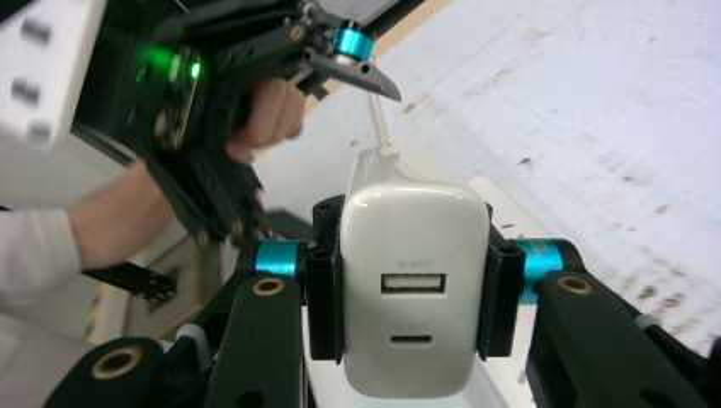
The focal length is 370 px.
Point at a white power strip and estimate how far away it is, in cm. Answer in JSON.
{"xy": [48, 33], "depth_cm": 13.4}
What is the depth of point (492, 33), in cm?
43.7
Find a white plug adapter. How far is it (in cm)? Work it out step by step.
Pixel: (414, 221)
Edges: (345, 269), (482, 283)
Apparent size = sqrt((482 - 345)^2 + (283 - 269)^2) = 138 px
Actual size ≈ 2.9 cm
Distance from the camera = focal length * actual size / apparent size = 370 * 2.9 / 138 = 7.8 cm
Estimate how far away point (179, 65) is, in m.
0.170
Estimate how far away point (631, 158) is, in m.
0.273
